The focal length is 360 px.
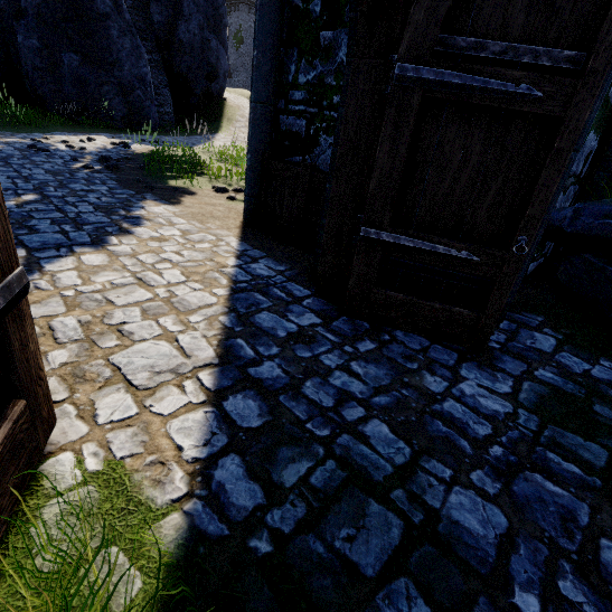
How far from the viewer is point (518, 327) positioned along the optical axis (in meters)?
3.66

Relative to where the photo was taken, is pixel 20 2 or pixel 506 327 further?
pixel 20 2

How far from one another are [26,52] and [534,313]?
22.2m

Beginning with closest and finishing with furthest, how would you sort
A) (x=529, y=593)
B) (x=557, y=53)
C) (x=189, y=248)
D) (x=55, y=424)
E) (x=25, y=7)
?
(x=529, y=593)
(x=55, y=424)
(x=557, y=53)
(x=189, y=248)
(x=25, y=7)

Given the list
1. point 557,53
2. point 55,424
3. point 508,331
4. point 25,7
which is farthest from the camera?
point 25,7

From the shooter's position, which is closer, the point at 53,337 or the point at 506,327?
the point at 53,337

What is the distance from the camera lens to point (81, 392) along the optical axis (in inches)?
87.0

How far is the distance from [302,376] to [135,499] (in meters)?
1.28

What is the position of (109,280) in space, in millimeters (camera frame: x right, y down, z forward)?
(-1911, -246, 3559)

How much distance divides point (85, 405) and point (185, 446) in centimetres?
67

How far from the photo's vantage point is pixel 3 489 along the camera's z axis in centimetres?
143

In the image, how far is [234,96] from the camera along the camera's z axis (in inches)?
1113

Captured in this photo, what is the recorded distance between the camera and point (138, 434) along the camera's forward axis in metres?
1.98

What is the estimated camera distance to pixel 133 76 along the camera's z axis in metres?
17.6

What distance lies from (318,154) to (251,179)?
132cm

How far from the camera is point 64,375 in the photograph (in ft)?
7.61

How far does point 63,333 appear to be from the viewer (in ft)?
8.86

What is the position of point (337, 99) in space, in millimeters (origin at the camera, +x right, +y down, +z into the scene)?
(401, -2611, 4551)

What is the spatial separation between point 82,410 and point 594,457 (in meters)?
3.15

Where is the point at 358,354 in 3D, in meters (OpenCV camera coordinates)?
(0.45, 0.41, 3.00)

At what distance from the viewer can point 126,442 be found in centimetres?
193

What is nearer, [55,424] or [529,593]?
[529,593]

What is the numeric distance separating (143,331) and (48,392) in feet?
3.48
